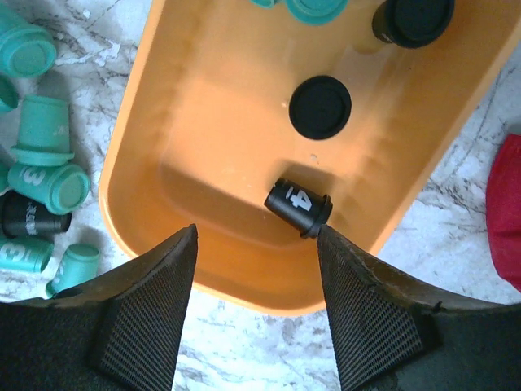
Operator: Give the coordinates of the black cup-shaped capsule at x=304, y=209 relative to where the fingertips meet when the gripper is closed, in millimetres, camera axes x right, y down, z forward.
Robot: (35, -10, 68)
